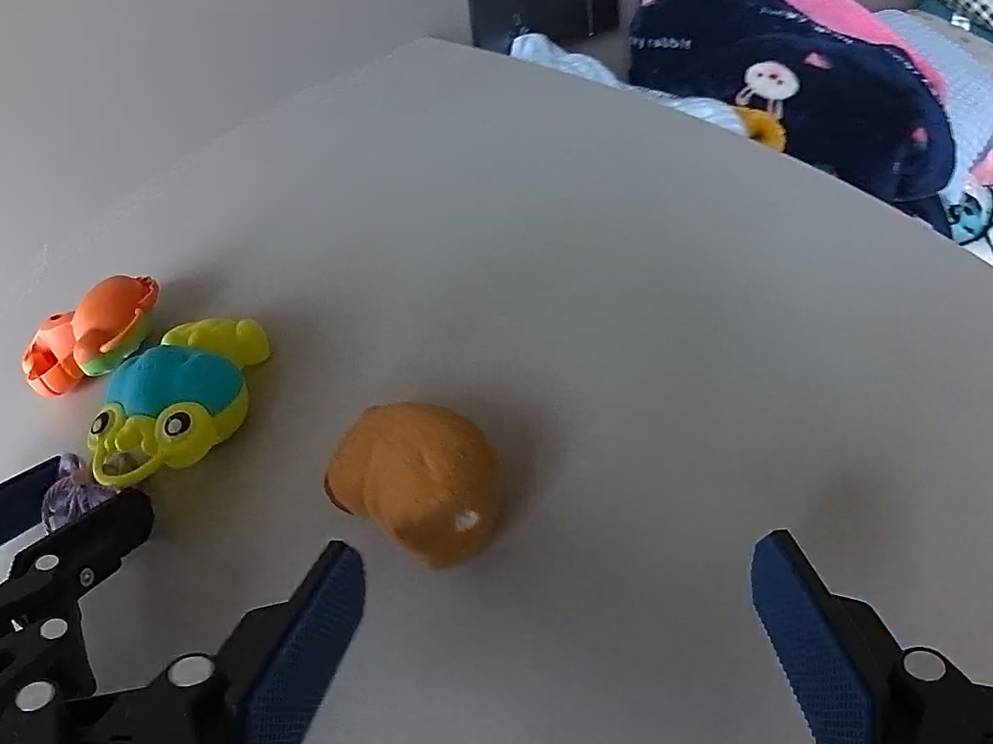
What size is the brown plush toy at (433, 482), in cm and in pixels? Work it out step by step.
Physical size ≈ 4.5 cm
Endpoints: (349, 428), (500, 526)
Apparent size = √((500 − 349)² + (526 − 428)²) = 180 px
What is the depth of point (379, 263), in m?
0.221
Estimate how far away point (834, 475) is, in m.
0.156
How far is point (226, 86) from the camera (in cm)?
31.2
